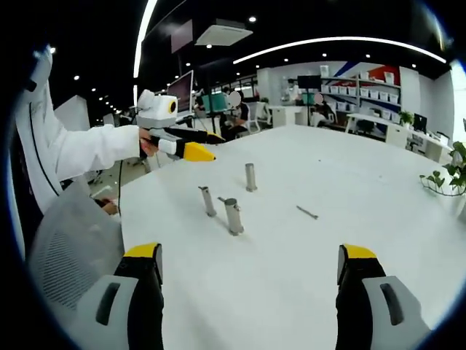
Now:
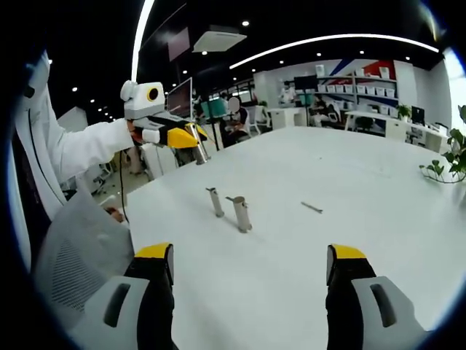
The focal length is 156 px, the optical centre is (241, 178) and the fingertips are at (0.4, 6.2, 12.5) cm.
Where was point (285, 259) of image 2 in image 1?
[276, 265]
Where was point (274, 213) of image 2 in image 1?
[268, 216]
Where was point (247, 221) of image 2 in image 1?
[239, 224]
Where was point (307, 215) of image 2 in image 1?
[302, 220]
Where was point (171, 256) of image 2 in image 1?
[159, 255]
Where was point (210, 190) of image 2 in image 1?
[202, 189]
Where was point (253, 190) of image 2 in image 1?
[248, 191]
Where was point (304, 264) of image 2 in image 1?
[296, 271]
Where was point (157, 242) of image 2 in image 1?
[146, 241]
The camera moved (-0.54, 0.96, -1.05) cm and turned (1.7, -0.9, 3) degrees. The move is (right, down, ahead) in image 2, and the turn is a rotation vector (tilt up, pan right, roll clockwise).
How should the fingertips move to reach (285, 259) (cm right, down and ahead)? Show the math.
Match in image 1: (276, 265)
Lens distortion: too large to triangulate
Depth by eye ≈ 19.8 cm
Right of the camera ≈ 6.2 cm
Down from the camera ≈ 11.6 cm
From the fingertips = (right, down, depth) − fingertips = (6.2, 11.6, 19.8) − (0.4, 6.2, 12.5) = (5.8, 5.4, 7.3) cm
Between the fingers? no
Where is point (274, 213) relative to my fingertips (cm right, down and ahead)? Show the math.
Match in image 1: (268, 216)
Lens distortion: small
Corrected for the turn = (268, 216) rotated by (-1.7, 0.9, -3) degrees = (273, 220)
Disparity in y = 220 − 213 = 7 px, too small to triangulate
Depth by eye ≈ 29.5 cm
Right of the camera ≈ 6.4 cm
Down from the camera ≈ 6.7 cm
From the fingertips = (right, down, depth) − fingertips = (6.4, 6.7, 29.5) − (0.4, 6.2, 12.5) = (6.0, 0.5, 17.0) cm
Between the fingers? no
